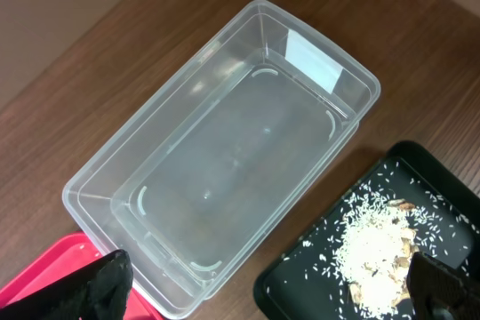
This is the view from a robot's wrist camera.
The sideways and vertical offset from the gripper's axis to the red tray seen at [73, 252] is 26.1 cm left and 19.9 cm down.
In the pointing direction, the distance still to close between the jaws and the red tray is 21.9 cm.
